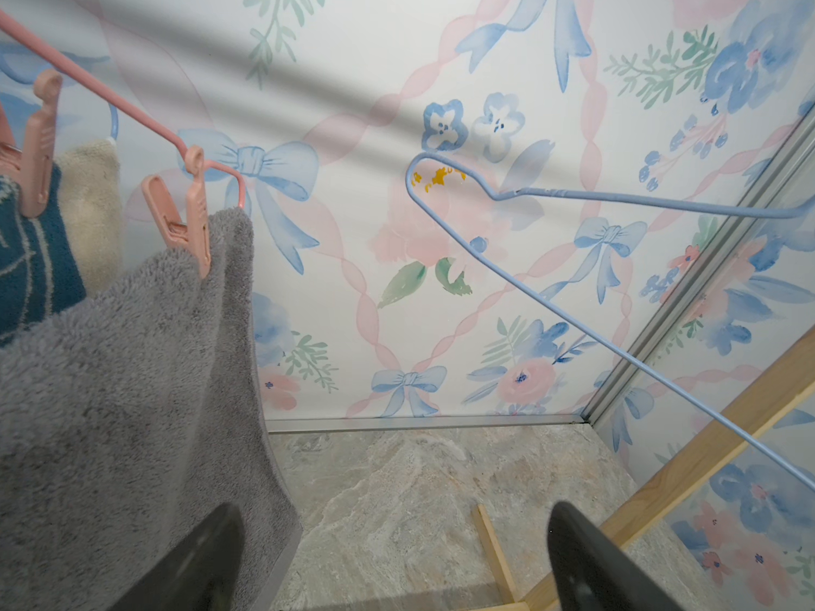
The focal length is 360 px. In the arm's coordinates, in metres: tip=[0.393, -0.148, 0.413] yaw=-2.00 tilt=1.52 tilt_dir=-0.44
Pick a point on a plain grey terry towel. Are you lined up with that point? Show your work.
Plain grey terry towel: pixel (80, 400)
Where the gripper would land if lowered straight down: below the picture
Gap right in the picture: about -0.117 m
Gap up in the picture: about 0.050 m
Picture right, in the arm's axes = (cos(yaw), sin(yaw)) = (cos(-2.00), sin(-2.00)) = (-0.416, -0.909)
Picture up, in the arm's axes = (-sin(yaw), cos(yaw)) = (0.909, -0.416)
Move = gap right * picture right + gap up * picture up = -0.117 * (-0.416, -0.909) + 0.050 * (0.909, -0.416) = (0.094, 0.086) m
Goal = tip + move = (0.393, -0.148) + (0.094, 0.086) = (0.487, -0.062) m
Distance to move = sqrt(0.094^2 + 0.086^2) = 0.127 m
Lined up (within 0.02 m)? 0.127 >= 0.02, so no
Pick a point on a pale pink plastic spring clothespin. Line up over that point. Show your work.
Pale pink plastic spring clothespin: pixel (173, 223)
Where the gripper would land if lowered straight down: below the picture
Gap right in the picture: about -0.128 m
Gap up in the picture: about 0.141 m
Picture right, in the arm's axes = (cos(yaw), sin(yaw)) = (cos(-2.00), sin(-2.00)) = (-0.416, -0.909)
Picture up, in the arm's axes = (-sin(yaw), cos(yaw)) = (0.909, -0.416)
Move = gap right * picture right + gap up * picture up = -0.128 * (-0.416, -0.909) + 0.141 * (0.909, -0.416) = (0.181, 0.058) m
Goal = tip + move = (0.393, -0.148) + (0.181, 0.058) = (0.574, -0.090) m
Distance to move = sqrt(0.181^2 + 0.058^2) = 0.190 m
Lined up already (within 0.02 m)? 0.190 >= 0.02, so no
